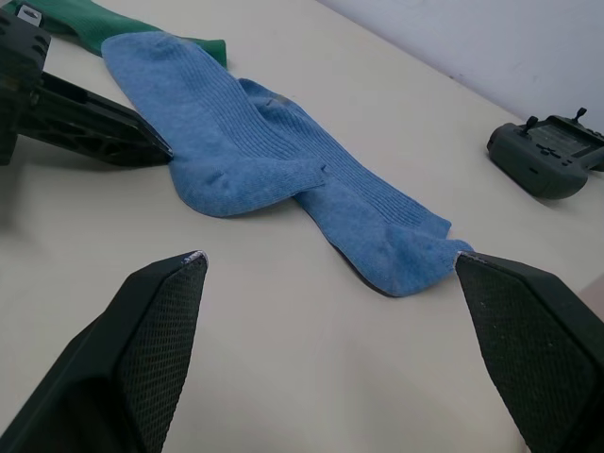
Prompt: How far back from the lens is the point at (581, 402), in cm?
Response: 5.8 cm.

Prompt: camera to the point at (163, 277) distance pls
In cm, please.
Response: 7.3 cm.

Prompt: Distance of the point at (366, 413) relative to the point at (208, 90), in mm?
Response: 234 mm.

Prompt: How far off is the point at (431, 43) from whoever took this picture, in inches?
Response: 21.8 in.

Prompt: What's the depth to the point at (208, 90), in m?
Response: 0.270 m.

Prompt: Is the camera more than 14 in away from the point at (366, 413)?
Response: No.

